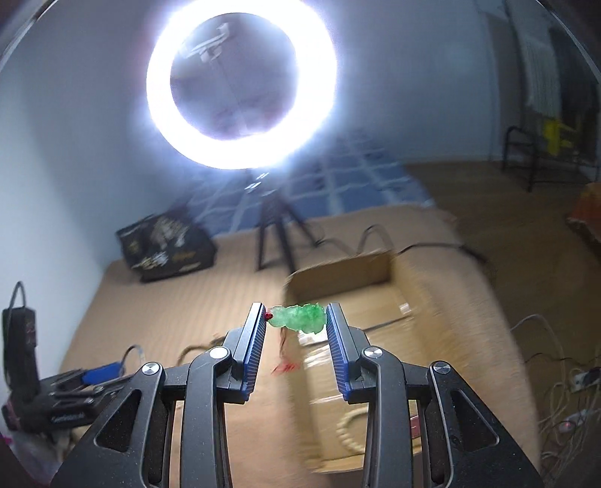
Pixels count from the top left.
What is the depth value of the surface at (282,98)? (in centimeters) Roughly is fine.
It's about 23 cm away.

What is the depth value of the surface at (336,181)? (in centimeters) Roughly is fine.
It's about 71 cm away.

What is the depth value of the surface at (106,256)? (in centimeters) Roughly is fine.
It's about 59 cm away.

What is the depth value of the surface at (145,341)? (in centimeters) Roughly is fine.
It's about 36 cm away.

